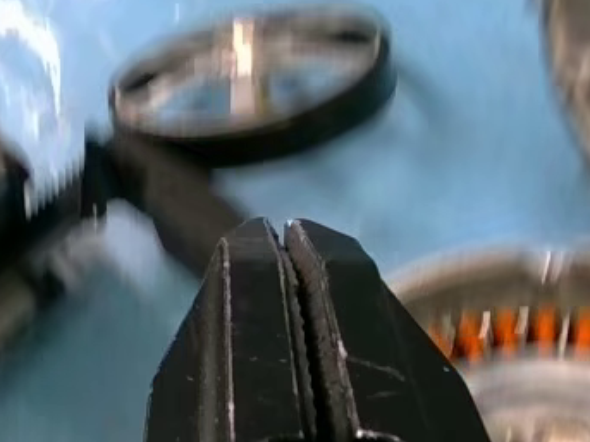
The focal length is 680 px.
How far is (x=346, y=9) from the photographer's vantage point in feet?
0.853

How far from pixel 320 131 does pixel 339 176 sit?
1.07 inches

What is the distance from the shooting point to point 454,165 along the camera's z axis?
199 mm

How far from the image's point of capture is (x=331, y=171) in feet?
0.682

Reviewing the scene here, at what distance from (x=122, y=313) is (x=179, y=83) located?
0.077 metres

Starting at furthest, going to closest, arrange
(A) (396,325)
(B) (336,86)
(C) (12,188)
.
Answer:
(B) (336,86), (C) (12,188), (A) (396,325)

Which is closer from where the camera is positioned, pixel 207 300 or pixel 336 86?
pixel 207 300

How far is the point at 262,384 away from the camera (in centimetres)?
6.6

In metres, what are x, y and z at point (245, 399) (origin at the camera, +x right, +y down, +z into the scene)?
(-0.005, 0.016, 0.064)

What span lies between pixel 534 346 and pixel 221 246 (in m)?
0.065

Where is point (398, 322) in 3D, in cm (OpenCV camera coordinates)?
(1.0, 1.0, 7.2)

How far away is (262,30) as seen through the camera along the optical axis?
21.8 centimetres

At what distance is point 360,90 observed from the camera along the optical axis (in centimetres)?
18.2

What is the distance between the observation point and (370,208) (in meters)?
0.196

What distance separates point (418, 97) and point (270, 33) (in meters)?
0.051

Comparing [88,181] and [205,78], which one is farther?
[205,78]

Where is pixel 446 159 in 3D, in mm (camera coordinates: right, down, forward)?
(42, -18, 201)

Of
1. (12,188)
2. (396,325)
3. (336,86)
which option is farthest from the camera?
(336,86)

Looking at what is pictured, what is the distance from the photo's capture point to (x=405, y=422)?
0.064 metres

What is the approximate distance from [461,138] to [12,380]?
0.469ft

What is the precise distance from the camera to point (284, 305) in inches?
2.96

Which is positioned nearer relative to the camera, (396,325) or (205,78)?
(396,325)

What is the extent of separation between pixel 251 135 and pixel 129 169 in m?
0.037
